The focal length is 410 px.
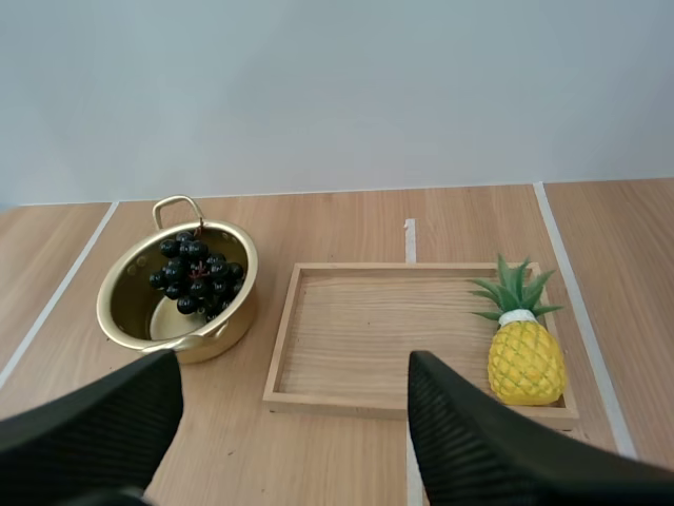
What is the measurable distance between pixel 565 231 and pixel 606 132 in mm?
122

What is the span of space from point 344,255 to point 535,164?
0.867 ft

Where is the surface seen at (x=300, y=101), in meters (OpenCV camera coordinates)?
(-0.045, -0.180, 0.470)

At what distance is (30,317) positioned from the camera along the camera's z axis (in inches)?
19.66

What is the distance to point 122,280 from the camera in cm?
43.6

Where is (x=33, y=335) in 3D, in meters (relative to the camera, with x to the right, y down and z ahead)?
(-0.366, 0.094, 0.481)

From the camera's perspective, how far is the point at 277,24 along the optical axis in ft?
1.332

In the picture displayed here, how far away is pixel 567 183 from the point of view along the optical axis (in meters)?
0.518

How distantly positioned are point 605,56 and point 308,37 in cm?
29.7

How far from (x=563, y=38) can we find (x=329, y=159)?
284 mm

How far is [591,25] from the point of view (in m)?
0.380

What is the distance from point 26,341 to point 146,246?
190mm

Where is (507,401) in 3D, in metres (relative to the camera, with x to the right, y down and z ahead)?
(0.134, 0.115, 0.324)

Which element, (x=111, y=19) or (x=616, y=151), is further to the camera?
(x=616, y=151)

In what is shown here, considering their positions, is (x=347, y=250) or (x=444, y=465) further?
(x=347, y=250)

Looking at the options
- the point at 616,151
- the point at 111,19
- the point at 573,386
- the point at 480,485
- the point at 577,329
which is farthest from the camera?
the point at 616,151

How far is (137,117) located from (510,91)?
443mm

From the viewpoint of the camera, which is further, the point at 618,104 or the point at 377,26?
the point at 618,104

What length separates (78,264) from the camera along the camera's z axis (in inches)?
21.75

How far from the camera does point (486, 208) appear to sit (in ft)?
1.681

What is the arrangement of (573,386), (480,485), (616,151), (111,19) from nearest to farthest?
(480,485) → (573,386) → (111,19) → (616,151)

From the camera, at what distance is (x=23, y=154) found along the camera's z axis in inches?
22.67

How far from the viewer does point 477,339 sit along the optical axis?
389 mm
